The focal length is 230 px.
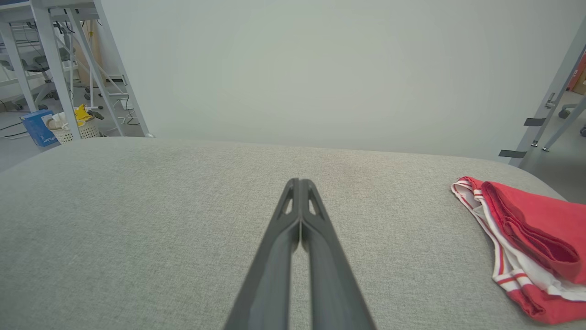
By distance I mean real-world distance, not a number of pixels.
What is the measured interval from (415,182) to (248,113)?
0.520 metres

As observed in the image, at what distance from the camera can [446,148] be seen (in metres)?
0.624

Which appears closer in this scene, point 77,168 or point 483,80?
point 77,168

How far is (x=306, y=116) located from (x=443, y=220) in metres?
0.461

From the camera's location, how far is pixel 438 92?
0.555m

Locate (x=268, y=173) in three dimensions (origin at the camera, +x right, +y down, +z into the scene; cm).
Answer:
(-4.0, 1.6, 37.9)

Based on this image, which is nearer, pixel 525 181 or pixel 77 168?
pixel 525 181

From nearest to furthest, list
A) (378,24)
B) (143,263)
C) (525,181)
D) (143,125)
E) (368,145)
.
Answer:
(143,263)
(525,181)
(378,24)
(368,145)
(143,125)

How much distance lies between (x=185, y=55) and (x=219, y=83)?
4.89 inches

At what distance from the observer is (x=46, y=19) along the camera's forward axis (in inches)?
34.41

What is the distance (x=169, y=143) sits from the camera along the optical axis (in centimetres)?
51.3

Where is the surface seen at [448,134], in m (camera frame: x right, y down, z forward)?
(0.426, -0.080, 0.603)

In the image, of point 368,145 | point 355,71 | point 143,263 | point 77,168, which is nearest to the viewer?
point 143,263

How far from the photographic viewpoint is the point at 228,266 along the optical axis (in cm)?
23.8

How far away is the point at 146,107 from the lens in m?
0.800

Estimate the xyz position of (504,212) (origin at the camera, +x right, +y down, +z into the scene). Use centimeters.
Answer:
(24.8, 5.6, 25.3)

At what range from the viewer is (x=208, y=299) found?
21.1 centimetres

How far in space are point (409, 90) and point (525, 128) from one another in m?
0.320

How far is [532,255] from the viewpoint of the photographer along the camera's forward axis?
0.212 m

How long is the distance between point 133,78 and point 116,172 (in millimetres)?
514

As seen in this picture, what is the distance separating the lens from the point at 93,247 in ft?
0.859

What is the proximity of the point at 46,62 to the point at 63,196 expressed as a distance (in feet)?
8.424

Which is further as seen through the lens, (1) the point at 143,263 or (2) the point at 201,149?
(2) the point at 201,149
